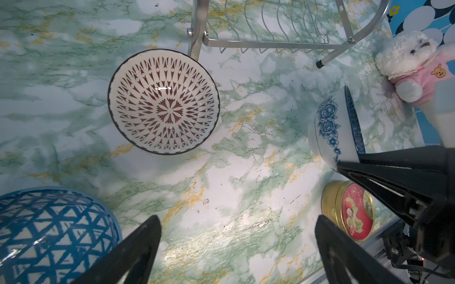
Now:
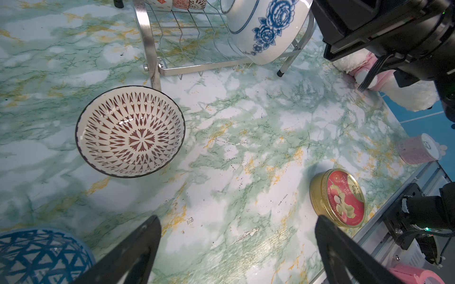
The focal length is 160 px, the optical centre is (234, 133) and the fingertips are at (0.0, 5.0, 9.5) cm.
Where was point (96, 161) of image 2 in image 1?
[126, 129]
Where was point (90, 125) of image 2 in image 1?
[122, 87]
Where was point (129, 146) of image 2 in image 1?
[157, 115]
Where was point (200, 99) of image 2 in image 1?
[232, 77]
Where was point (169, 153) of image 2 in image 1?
[198, 134]
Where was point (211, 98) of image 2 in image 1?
[244, 78]
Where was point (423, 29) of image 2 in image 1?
out of view
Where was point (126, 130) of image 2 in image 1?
[155, 97]
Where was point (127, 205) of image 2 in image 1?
[149, 174]
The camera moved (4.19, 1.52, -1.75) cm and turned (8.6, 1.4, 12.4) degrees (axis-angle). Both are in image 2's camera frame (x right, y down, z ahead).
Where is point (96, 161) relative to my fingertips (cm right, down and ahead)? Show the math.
In image 1: (126, 129)
Lens distortion: small
Without the rotation = (126, 129) rotated by (-8.6, -1.4, -12.4) degrees = (122, 178)
Disparity in x = 122 - 96 = 26 px
Pixels from centre = 122 - 234 = -112 px
Depth = (focal length * move right - pixels from centre * move ahead) / disparity = (160 * 4.19 - (-112) * (-1.75)) / 26 = (670.4 - 196) / 26 = 474.4 / 26 = 18.2 cm
Right of the camera ~ -15.9 cm
Down from the camera ~ 3.0 cm
From the fingertips = (right, down, depth) - fingertips = (-15.9, 3.0, 18.2) - (0.0, 5.0, 9.5) = (-15.9, -2.0, 8.7) cm
Between the fingers? no
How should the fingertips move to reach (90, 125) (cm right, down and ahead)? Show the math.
In image 1: (122, 87)
Lens distortion: small
Without the rotation = (122, 87) rotated by (-8.6, -1.4, -12.4) degrees = (114, 136)
Disparity in x = 114 - 90 = 24 px
Pixels from centre = 114 - 234 = -120 px
Depth = (focal length * move right - pixels from centre * move ahead) / disparity = (160 * 4.19 - (-120) * (-1.75)) / 24 = (670.4 - 210) / 24 = 460.4 / 24 = 19.2 cm
Right of the camera ~ -17.5 cm
Down from the camera ~ -0.9 cm
From the fingertips = (right, down, depth) - fingertips = (-17.5, -0.9, 19.2) - (0.0, 5.0, 9.5) = (-17.5, -5.9, 9.7) cm
Between the fingers? no
